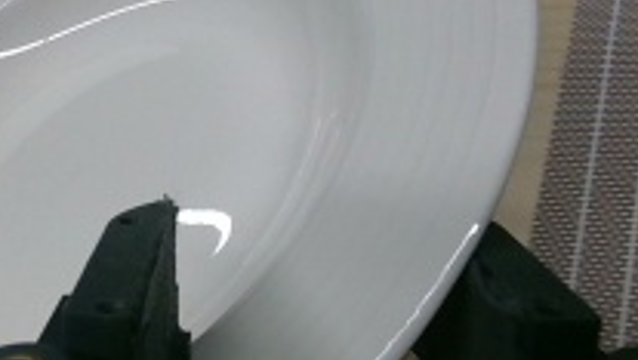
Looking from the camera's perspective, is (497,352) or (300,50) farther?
(300,50)

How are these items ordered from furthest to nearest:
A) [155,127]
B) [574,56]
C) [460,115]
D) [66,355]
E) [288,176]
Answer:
[574,56] → [155,127] → [288,176] → [460,115] → [66,355]

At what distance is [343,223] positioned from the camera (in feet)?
0.297

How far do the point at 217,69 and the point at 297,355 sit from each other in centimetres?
10.8

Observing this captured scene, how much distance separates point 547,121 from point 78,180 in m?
0.144

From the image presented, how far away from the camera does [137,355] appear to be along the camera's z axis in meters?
0.068

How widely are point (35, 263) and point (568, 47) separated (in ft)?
0.596

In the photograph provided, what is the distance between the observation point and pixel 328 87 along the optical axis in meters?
0.141

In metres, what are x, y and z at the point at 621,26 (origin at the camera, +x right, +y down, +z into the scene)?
(0.097, -0.049, 0.232)

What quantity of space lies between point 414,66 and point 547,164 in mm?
124

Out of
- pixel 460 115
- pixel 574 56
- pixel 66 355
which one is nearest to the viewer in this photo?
pixel 66 355

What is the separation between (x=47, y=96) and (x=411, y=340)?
0.498 ft

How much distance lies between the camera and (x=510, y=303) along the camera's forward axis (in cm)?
7.4

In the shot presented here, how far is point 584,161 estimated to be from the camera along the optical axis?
207 millimetres

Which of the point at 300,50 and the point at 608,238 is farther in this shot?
the point at 608,238

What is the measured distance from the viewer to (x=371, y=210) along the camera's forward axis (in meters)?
0.089

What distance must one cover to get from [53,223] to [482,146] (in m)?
0.122

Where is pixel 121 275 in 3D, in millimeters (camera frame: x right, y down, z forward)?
(-22, 11, 74)

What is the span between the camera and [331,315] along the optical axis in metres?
0.083

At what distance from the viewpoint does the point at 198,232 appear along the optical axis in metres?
0.148

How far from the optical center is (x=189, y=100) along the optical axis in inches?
6.81

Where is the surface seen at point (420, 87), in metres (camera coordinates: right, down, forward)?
(0.014, -0.013, 0.098)

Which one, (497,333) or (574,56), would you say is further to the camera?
(574,56)
